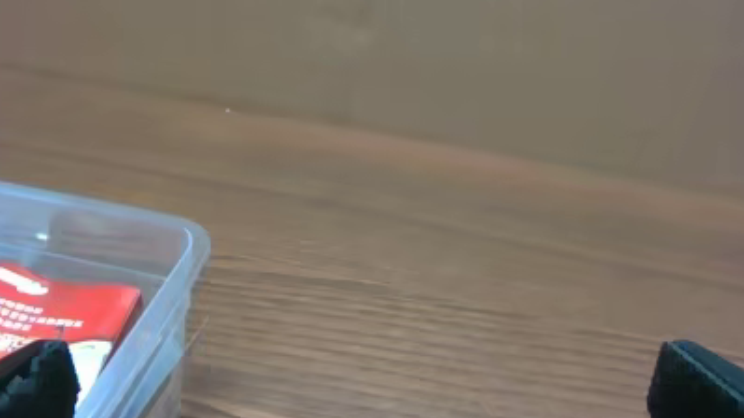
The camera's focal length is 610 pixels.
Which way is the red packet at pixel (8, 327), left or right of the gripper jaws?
left
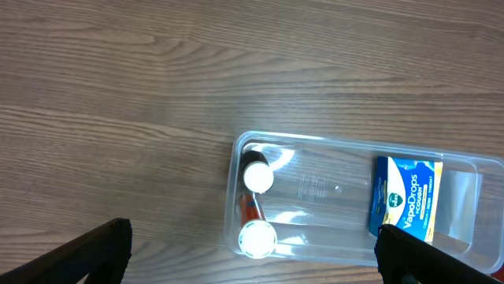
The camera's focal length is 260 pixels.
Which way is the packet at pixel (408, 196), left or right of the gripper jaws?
right
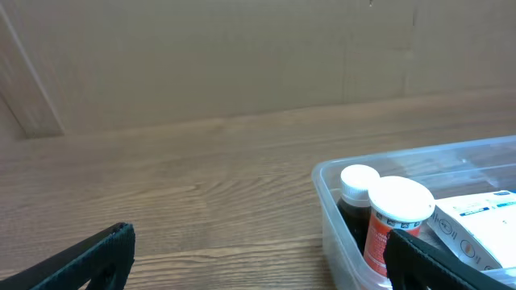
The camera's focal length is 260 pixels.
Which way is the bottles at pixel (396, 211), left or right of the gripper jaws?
right
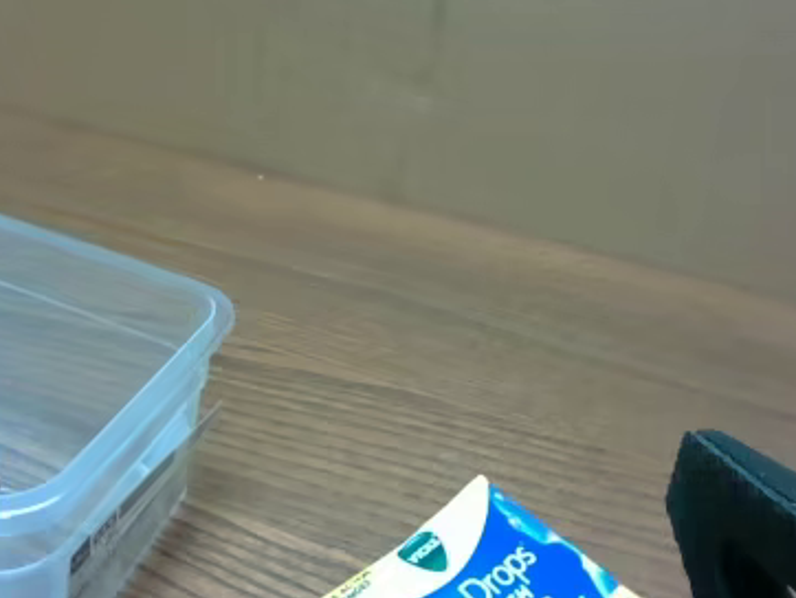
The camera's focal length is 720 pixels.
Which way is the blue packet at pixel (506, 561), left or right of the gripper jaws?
right
